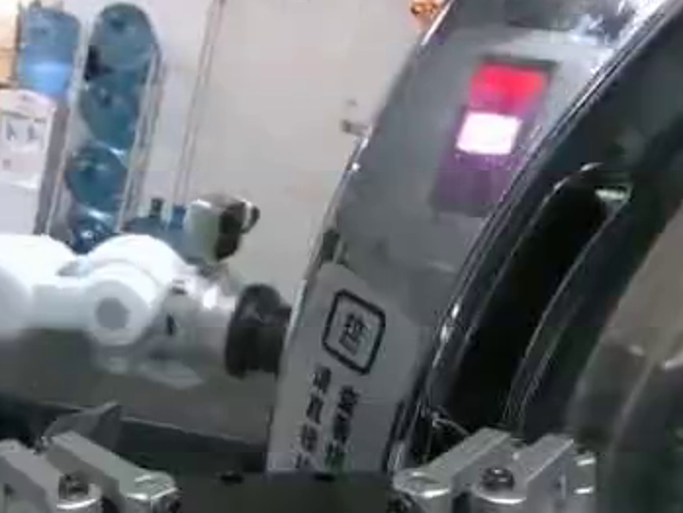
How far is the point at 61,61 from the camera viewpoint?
2847 mm

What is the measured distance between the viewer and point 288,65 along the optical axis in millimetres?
3268

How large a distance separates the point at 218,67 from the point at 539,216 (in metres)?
3.244

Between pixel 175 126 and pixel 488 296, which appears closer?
pixel 488 296

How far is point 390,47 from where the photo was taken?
3349mm

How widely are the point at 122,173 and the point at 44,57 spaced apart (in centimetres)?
65.6

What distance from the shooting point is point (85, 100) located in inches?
112.30

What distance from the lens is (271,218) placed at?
3.311m

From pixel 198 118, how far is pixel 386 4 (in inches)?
43.93

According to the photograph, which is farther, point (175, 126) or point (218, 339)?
point (175, 126)

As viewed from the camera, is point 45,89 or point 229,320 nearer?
point 229,320

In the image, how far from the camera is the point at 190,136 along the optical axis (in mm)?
3219

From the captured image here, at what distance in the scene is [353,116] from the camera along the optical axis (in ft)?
10.977

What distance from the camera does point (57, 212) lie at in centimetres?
293.2

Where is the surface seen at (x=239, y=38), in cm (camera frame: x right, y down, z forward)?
(-52.5, -111.3, 321.8)

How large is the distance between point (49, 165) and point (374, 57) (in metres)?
1.714

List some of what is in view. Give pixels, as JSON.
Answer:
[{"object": "chrome ring", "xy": [484, 143]}]

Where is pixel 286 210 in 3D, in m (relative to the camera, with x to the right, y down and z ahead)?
(-0.296, -0.238, 3.323)
